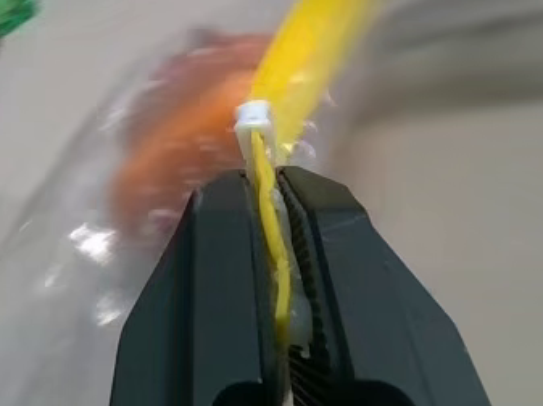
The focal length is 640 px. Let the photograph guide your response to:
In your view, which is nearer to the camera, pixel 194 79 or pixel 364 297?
pixel 364 297

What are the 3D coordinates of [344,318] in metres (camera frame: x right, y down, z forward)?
(0.007, 0.012, 0.068)

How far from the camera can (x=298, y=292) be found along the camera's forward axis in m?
0.076

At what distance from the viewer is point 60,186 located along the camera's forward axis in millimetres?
299

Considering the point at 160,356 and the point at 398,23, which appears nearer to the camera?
the point at 160,356

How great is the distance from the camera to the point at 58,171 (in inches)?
12.28

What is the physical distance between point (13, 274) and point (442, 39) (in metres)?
0.197

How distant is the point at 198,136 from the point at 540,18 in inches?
5.31

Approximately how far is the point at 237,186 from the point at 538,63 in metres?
0.167

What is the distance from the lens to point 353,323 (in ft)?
0.222

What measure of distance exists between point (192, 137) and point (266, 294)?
0.417 feet

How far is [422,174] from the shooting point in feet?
0.664

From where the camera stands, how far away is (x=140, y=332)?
6.8 centimetres

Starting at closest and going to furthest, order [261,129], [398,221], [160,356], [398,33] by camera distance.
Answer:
1. [160,356]
2. [261,129]
3. [398,221]
4. [398,33]

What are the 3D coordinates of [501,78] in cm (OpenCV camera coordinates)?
(7.7, -4.2, 22.0)

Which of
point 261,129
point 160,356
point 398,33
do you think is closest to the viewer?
point 160,356

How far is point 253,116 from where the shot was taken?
10.1cm

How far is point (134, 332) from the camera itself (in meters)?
0.068

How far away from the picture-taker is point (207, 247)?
0.244ft

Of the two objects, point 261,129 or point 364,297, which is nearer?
point 364,297

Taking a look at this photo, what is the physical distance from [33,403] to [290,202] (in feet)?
0.495

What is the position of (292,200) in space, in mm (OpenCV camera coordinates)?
(3, 0, 86)

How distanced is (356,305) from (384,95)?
0.598 ft
